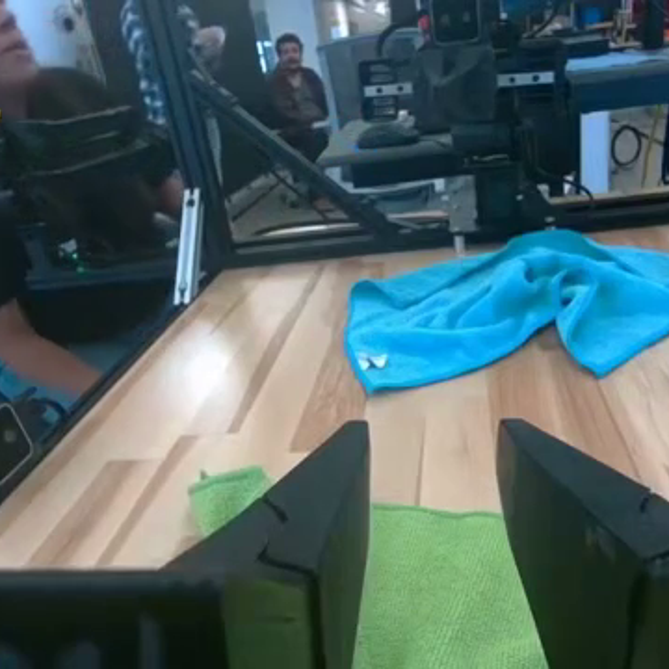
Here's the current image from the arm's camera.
**Question:** Can you tell me the distance from the gripper's fingers to the blue towel located at (x=441, y=318)? Give it in millimeters.
**Answer:** 405 millimetres

**Question:** Can you tell me the distance from the gripper's fingers to the green towel located at (x=445, y=612)? Give it in millimeters.
**Answer:** 192 millimetres

